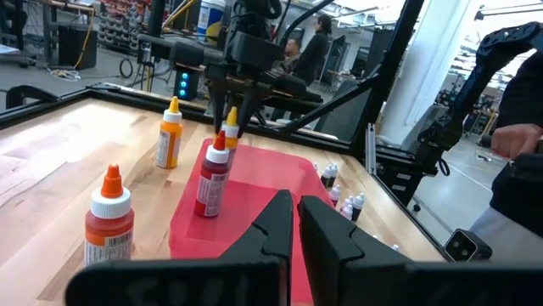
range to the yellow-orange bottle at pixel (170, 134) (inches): 18.4
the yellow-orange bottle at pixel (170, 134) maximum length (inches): 5.1
